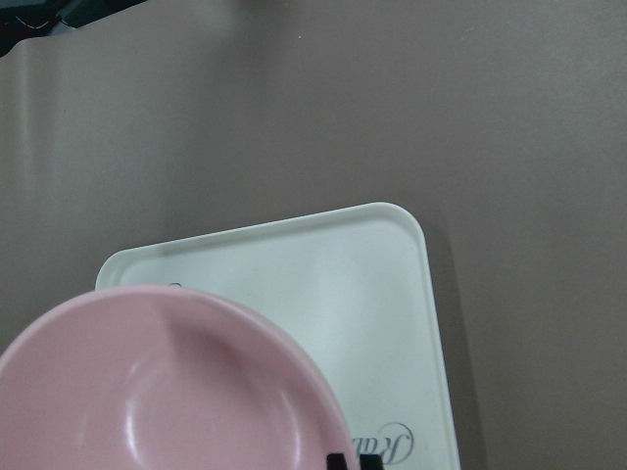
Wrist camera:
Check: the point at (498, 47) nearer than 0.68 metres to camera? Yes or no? Yes.
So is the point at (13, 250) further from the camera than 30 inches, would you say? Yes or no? No.
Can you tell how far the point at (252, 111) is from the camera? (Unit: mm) 406
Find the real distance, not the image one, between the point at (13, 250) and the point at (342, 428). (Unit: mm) 456
